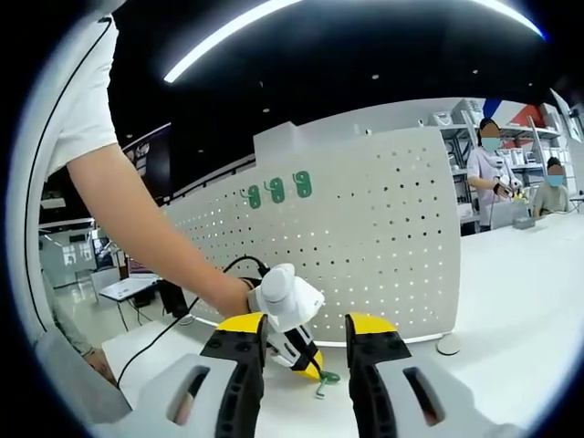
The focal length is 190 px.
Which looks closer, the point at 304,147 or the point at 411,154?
the point at 411,154

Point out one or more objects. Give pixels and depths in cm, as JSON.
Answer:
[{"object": "pegboard", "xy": [383, 255], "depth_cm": 28.3}, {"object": "green hook", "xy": [326, 381], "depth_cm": 22.6}, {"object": "round white disc", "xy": [447, 344], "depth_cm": 21.7}]

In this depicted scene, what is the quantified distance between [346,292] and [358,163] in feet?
0.700

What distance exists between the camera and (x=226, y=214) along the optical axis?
39.3 centimetres

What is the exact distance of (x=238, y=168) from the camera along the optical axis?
12.433 feet

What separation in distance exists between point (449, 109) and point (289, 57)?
2389 mm

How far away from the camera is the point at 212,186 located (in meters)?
0.403

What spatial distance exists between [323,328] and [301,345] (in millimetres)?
103

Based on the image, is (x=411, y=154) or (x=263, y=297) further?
(x=411, y=154)

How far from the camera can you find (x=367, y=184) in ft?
0.926

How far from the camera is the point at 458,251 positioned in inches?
9.17

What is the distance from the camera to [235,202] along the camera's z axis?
379 mm

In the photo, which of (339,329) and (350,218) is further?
(339,329)

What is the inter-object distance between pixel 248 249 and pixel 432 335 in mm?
404

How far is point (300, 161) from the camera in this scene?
0.318m

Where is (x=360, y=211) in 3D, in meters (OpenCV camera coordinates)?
(0.090, -0.019, 0.290)

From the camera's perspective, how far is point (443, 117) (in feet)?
5.662

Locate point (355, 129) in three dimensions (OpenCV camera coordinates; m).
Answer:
(0.630, -1.129, 2.049)
